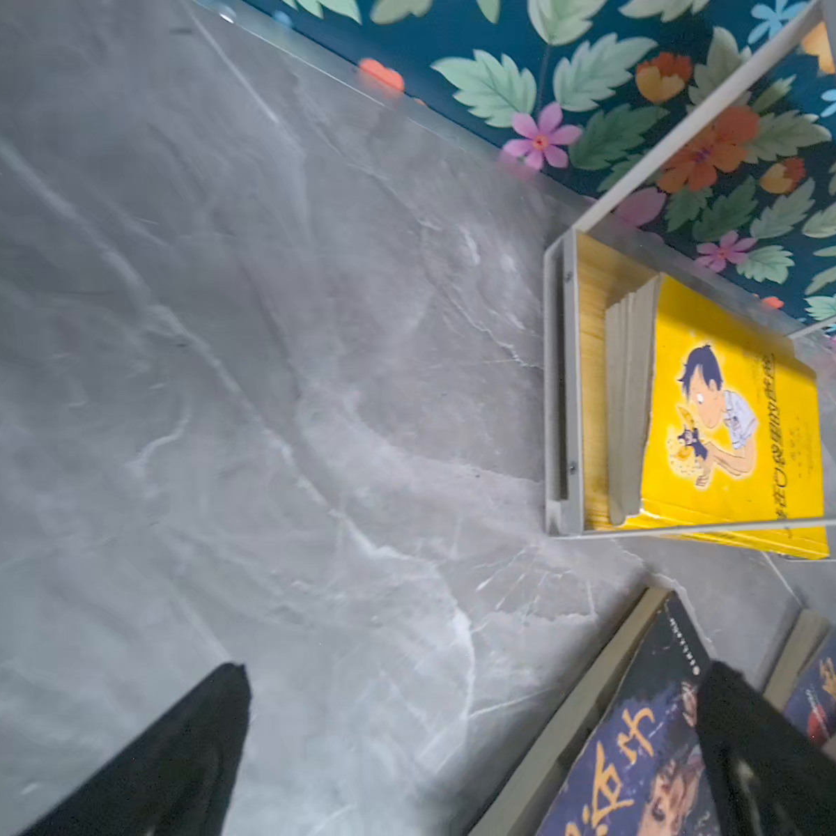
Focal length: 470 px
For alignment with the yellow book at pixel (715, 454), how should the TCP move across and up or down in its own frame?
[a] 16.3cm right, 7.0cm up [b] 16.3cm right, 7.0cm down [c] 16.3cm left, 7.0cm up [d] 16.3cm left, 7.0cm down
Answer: [b]
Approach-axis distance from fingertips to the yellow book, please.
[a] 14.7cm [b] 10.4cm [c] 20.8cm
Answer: [c]
